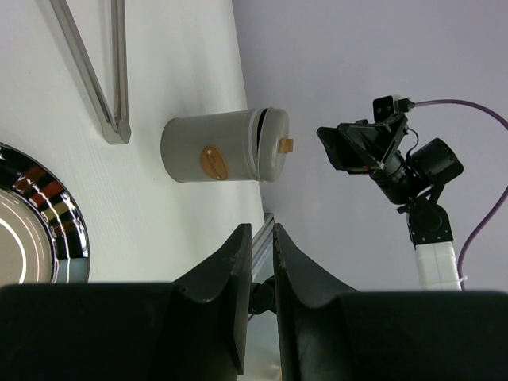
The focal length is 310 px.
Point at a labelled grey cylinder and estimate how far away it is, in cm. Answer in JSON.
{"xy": [235, 146], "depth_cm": 40.4}
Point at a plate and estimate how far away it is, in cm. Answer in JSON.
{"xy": [44, 249], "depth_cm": 28.9}
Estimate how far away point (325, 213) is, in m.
0.84
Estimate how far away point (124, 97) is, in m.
0.38
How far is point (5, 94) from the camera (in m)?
0.27
